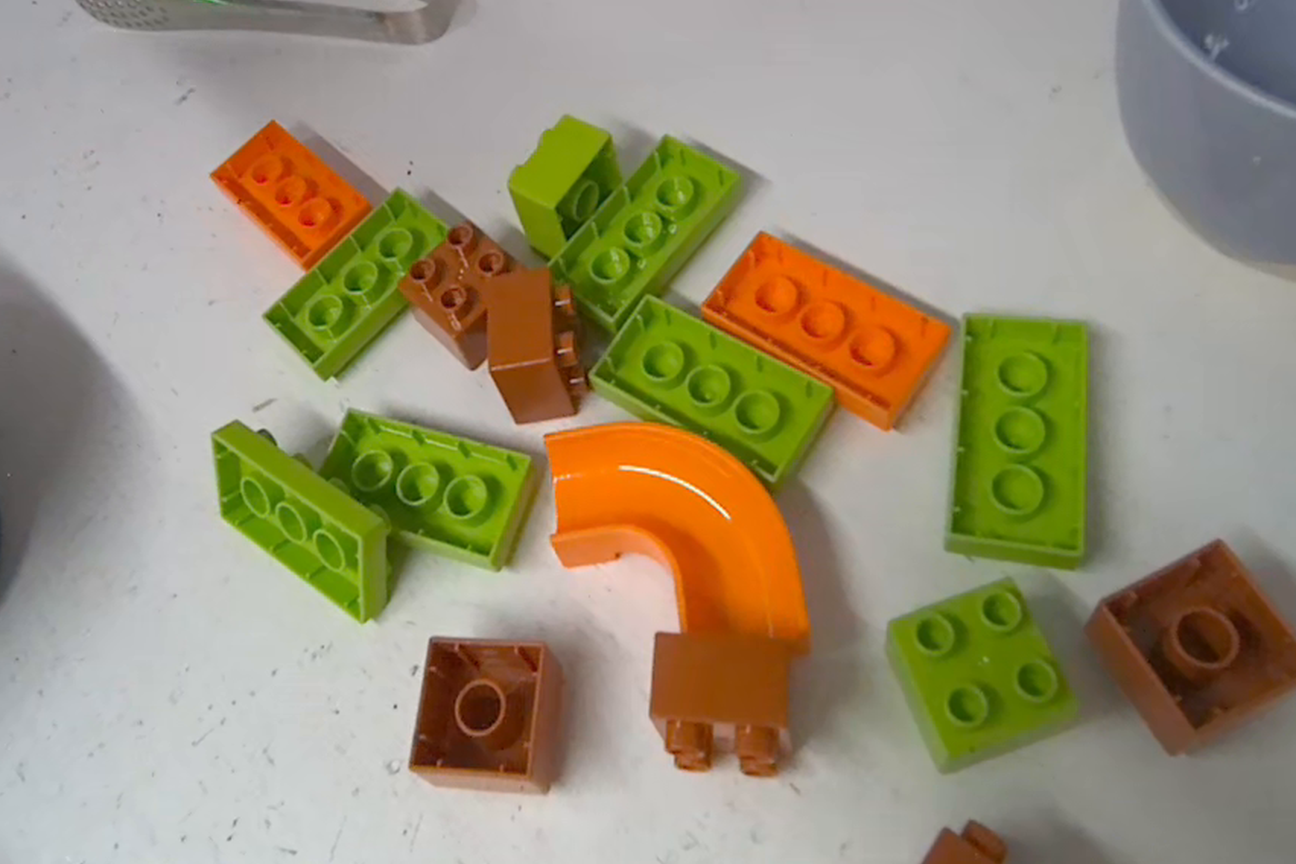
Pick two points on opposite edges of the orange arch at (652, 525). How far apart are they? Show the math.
Physical span ≈ 6.6 cm
Opposite edges: (556, 514), (791, 543)
Span in the image = √((791 - 556)² + (543 - 514)²) = 237 px
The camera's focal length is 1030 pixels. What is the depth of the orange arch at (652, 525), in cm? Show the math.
Depth = focal length × physical span / span in the image = 1030 × 6.6 / 237 = 28.7 cm
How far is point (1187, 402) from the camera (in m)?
0.274
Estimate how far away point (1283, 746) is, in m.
0.232
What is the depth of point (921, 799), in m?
0.243
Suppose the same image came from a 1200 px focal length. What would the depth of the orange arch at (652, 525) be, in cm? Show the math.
Depth = focal length × physical span / span in the image = 1200 × 6.6 / 237 = 33.4 cm
